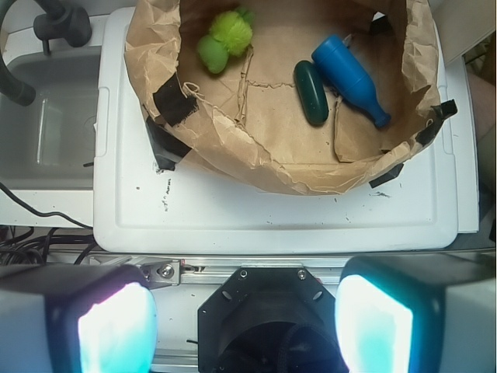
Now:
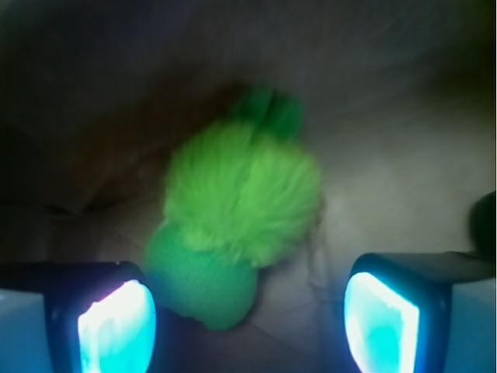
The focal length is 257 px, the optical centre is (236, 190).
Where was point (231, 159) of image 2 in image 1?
[231, 20]
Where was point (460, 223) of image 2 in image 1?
[291, 70]
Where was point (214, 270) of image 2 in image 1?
[218, 47]
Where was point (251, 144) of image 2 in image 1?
[236, 18]
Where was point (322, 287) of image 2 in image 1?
[244, 76]
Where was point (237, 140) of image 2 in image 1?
[233, 16]
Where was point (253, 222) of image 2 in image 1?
[231, 36]
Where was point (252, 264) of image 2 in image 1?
[228, 50]
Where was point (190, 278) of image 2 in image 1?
[211, 47]
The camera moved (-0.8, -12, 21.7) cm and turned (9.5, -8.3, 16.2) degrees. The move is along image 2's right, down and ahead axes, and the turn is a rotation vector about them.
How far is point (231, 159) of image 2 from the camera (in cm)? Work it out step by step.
Same point in image 1: (231, 20)
Lens distortion: too large to triangulate
Estimated depth ≈ 6.4 cm
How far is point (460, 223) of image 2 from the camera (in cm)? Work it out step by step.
Same point in image 1: (291, 70)
Lens distortion: too large to triangulate
Estimated depth ≈ 8.5 cm
